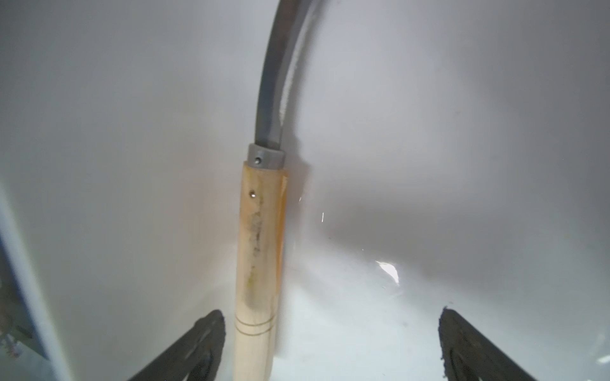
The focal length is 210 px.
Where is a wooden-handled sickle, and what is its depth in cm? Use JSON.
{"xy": [263, 176], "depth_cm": 9.6}
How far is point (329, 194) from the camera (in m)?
0.107
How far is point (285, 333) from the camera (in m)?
0.136
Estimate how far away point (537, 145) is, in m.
0.089
